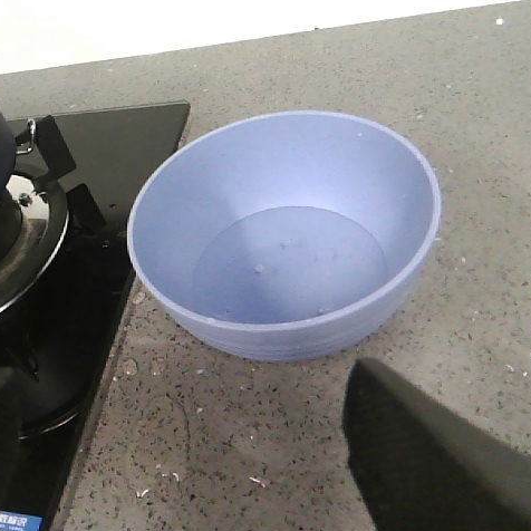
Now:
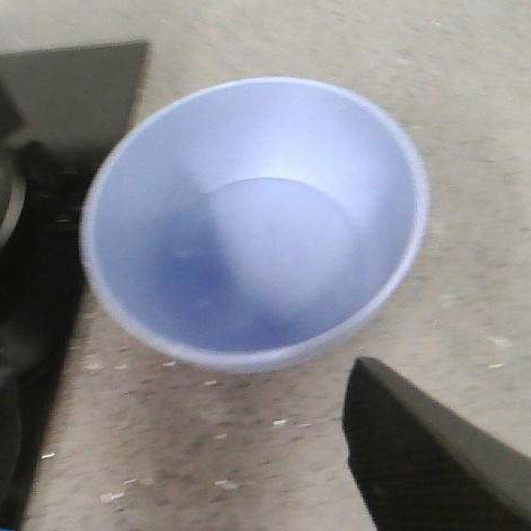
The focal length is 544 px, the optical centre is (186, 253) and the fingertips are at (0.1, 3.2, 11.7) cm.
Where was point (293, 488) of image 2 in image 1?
[325, 484]
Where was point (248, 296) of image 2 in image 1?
[275, 297]
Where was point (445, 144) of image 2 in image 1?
[463, 182]
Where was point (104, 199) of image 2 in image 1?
[144, 208]
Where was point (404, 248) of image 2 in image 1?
[421, 243]
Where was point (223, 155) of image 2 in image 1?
[253, 184]
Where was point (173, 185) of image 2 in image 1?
[207, 209]
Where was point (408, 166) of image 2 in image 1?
[425, 174]
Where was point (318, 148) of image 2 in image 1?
[341, 174]
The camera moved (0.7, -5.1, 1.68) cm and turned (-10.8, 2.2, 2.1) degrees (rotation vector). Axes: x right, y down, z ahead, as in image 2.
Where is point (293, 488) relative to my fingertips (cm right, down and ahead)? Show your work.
Match in image 1: (325, 484)
Lens distortion: small
With the camera's turn undone = (325, 484) rotated by (10.8, -2.2, -2.1) degrees = (302, 365)
Shift in y = 365 - 488 = -123 px
Pixels from centre = 365 - 253 = 112 px
Depth = (focal length · move down - pixels from centre · move ahead) / shift = (544 · (-5.1) - 112 · 1.68) / (-123) = (-2774.4 - 188.16) / (-123) = -2962.56 / (-123) = 24.1 cm
Right of the camera = (x - centre x) · depth / focal length = (293 - 186) · 24.1 / 544 = 4.7 cm
Down from the camera = (y - centre y) · depth / focal length = (488 - 253) · 24.1 / 544 = 10.4 cm
Offset = (right, down, depth) - fingertips = (4.7, 10.4, 24.1) - (0.1, 3.2, 11.7) = (4.6, 7.2, 12.4) cm
Between the fingers? no
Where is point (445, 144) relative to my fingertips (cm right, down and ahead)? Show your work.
Match in image 1: (463, 182)
Lens distortion: small
With the camera's turn undone = (463, 182) rotated by (10.8, -2.2, -2.1) degrees = (444, 66)
Shift in y = 66 - 144 = -78 px
Pixels from centre = 66 - 253 = -187 px
Depth = (focal length · move down - pixels from centre · move ahead) / shift = (544 · (-5.1) - (-187) · 1.68) / (-78) = (-2774.4 - (-314.16)) / (-78) = -2460.24 / (-78) = 31.5 cm
Right of the camera = (x - centre x) · depth / focal length = (445 - 186) · 31.5 / 544 = 15.0 cm
Down from the camera = (y - centre y) · depth / focal length = (144 - 253) · 31.5 / 544 = -6.3 cm
Offset = (right, down, depth) - fingertips = (15.0, -6.3, 31.5) - (0.1, 3.2, 11.7) = (14.9, -9.5, 19.8) cm
Between the fingers? no
